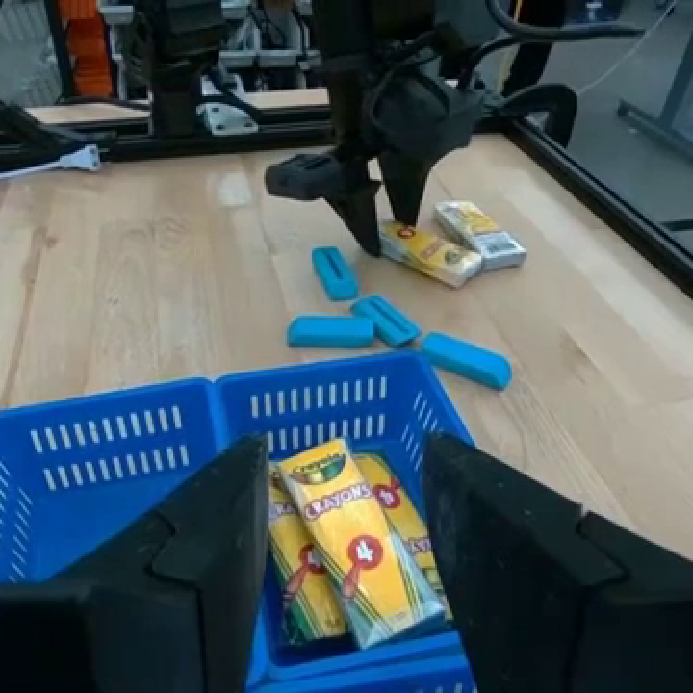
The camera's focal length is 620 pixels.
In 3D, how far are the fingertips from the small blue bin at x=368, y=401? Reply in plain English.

Straight-line range from the fingertips to the small blue bin at x=368, y=401: 23.8 cm.

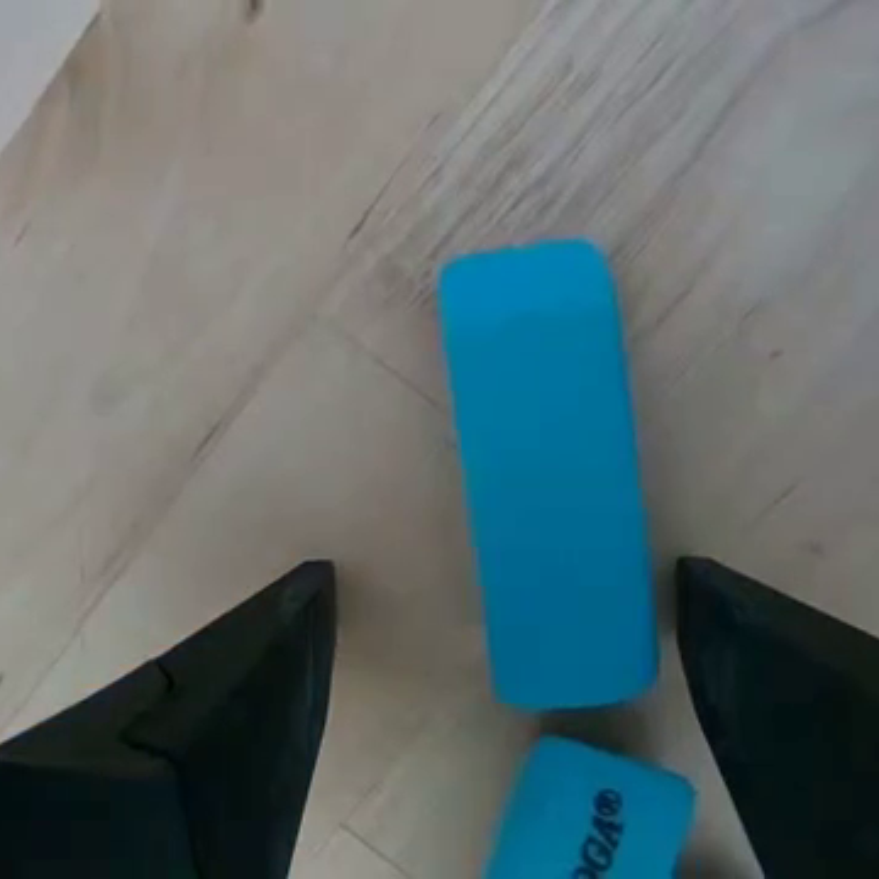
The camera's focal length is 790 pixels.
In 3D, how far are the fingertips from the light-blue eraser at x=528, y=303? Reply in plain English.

Straight-line range from the fingertips to the light-blue eraser at x=528, y=303: 4.2 cm.

